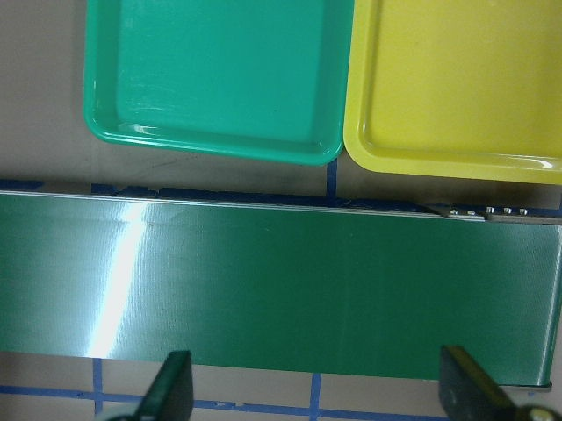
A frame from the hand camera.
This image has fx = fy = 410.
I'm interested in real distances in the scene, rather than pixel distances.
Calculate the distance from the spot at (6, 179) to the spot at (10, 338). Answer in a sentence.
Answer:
It comes to 6.5 in.
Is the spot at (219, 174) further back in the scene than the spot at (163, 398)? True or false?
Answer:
true
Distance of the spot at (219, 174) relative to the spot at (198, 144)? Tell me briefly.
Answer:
Approximately 1.7 in.
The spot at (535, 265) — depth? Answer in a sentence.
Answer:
I'd say 13.6 in.
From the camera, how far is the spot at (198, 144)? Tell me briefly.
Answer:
About 15.3 in from the camera.
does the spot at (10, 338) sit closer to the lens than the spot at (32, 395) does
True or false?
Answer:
true
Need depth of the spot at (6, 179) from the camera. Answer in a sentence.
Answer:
The camera is 16.8 in from the spot at (6, 179).
